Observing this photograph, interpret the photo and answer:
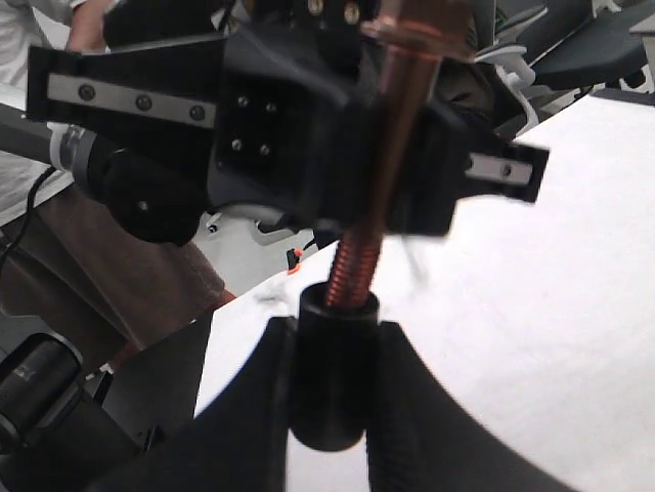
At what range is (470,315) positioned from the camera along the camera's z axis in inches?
17.17

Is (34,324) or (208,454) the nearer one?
(208,454)

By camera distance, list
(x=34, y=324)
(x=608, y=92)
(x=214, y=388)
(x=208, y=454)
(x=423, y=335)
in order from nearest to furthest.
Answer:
(x=208, y=454) < (x=423, y=335) < (x=34, y=324) < (x=214, y=388) < (x=608, y=92)

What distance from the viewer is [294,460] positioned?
0.087 meters

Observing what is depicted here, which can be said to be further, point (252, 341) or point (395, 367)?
point (252, 341)

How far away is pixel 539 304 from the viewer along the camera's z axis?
40.4 cm

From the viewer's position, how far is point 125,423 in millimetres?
588

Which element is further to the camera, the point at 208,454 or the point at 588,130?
the point at 588,130

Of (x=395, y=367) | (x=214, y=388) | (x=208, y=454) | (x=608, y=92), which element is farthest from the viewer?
(x=608, y=92)

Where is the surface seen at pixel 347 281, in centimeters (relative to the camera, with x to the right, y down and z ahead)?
(0.3, 1.2, 10.0)

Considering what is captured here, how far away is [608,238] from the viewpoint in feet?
1.407

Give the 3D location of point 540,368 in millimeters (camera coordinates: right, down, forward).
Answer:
(145, 101, 353)

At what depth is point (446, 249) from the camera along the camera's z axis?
54.4 cm

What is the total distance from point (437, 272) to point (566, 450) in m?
0.239

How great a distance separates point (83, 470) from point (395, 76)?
0.488 meters

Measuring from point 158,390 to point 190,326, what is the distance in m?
0.126

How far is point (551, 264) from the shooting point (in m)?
0.437

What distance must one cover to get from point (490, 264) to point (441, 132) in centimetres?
41.4

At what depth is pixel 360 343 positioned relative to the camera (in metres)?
0.101

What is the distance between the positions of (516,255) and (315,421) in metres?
0.409

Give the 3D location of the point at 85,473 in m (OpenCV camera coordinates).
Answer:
(-0.217, 0.219, 0.445)

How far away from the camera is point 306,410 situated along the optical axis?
0.345 ft

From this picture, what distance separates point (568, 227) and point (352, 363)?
1.403 ft
